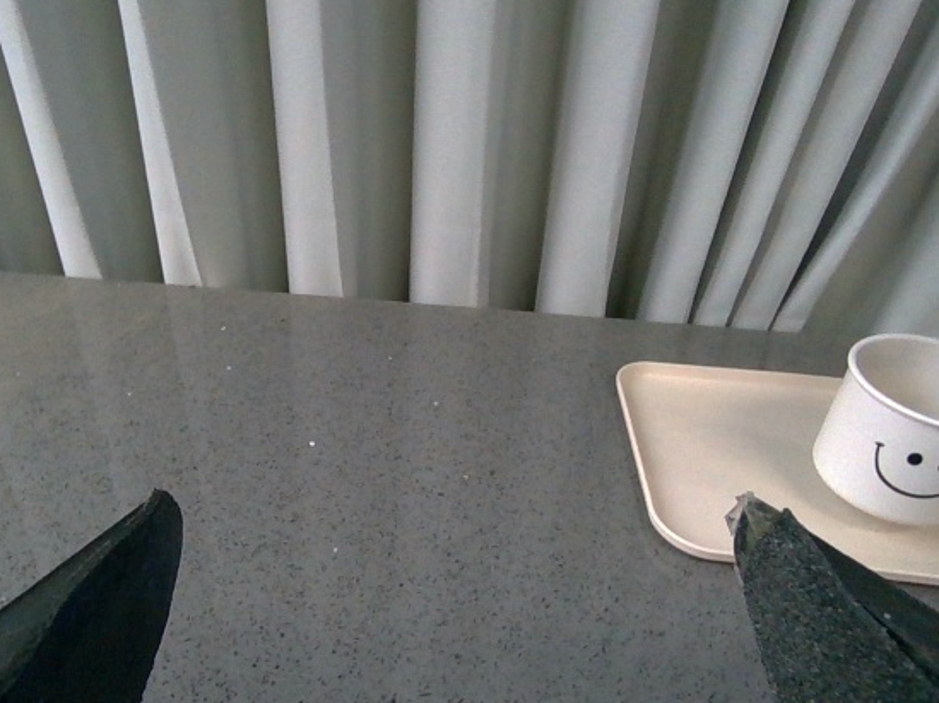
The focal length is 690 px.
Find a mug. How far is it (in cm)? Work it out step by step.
Pixel: (876, 448)
Edges: (875, 336), (875, 515)
Size in pixels = 515 − 336 = 179 px
Physical size ≈ 11.4 cm
Distance = focal length × physical size / size in pixels = 690 × 11.4 / 179 = 43.9 cm
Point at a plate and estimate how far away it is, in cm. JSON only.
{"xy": [717, 433], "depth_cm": 53.0}
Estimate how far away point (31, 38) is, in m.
0.60
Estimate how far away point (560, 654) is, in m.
0.36
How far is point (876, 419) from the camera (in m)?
0.40
